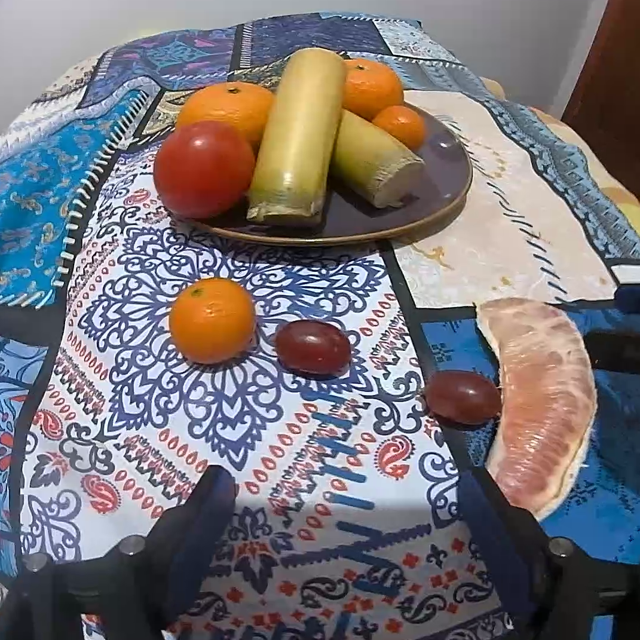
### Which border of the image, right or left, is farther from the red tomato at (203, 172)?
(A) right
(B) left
A

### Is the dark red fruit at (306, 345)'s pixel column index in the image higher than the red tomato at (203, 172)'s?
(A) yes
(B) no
A

